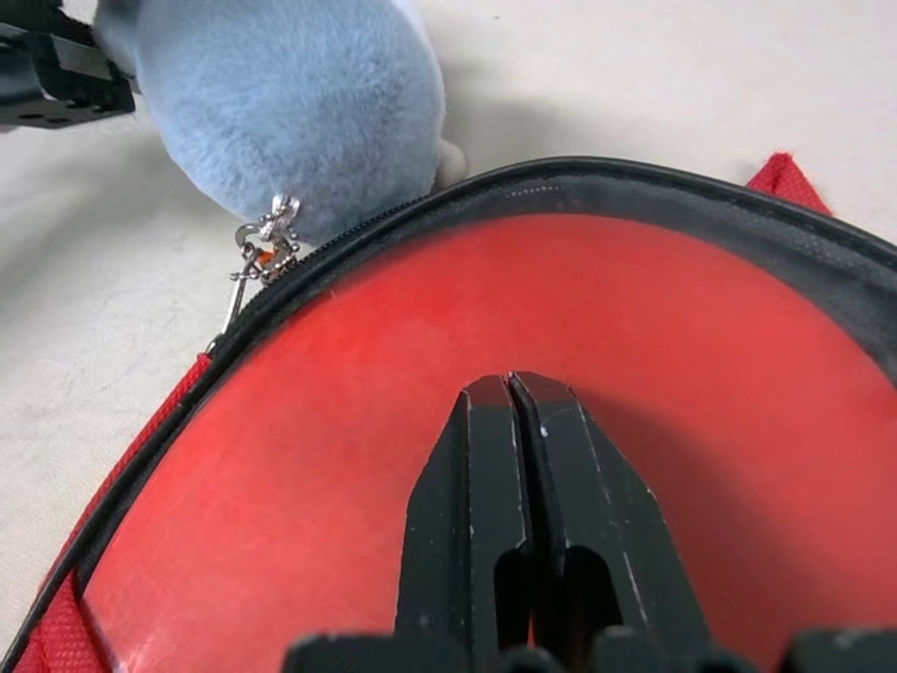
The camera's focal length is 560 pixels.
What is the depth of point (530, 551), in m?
0.062
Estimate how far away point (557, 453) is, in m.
0.071
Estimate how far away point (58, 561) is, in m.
0.114
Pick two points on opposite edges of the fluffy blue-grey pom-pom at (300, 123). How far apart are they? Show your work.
True span ≈ 6.5 cm
Endpoints: (156, 123), (442, 123)
Span in pixels = 442 - 156 = 286 px
